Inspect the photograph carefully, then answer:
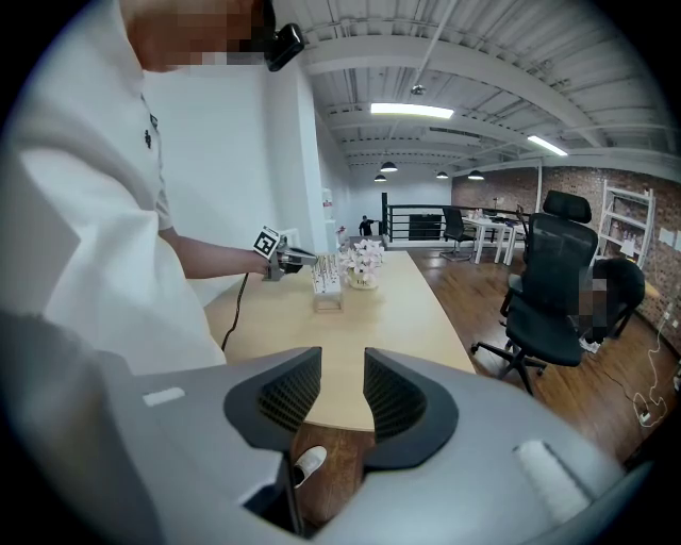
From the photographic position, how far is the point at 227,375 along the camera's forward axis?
2.38 inches

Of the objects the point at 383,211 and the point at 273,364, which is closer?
the point at 273,364

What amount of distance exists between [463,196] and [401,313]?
592.9cm

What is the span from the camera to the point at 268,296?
655mm

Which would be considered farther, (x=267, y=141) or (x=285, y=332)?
(x=267, y=141)

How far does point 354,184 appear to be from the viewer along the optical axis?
189.57 inches

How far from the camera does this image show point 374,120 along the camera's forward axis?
2513mm

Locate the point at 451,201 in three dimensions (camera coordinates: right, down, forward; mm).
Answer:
(3781, -2383, 4743)

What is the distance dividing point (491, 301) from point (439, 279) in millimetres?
745

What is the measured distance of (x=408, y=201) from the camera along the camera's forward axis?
4845 mm

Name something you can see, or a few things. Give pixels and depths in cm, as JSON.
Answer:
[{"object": "card", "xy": [325, 273], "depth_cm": 50.1}]

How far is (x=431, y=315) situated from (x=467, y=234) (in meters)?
2.841

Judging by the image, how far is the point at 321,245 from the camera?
164.3 centimetres

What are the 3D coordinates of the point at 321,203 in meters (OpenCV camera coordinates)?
(-0.222, -0.707, 1.636)

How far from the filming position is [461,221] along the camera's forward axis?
219.5 centimetres

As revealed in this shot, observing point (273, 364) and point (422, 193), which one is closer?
point (273, 364)

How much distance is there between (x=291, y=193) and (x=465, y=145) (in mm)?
4581

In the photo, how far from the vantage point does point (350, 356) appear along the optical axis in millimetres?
378
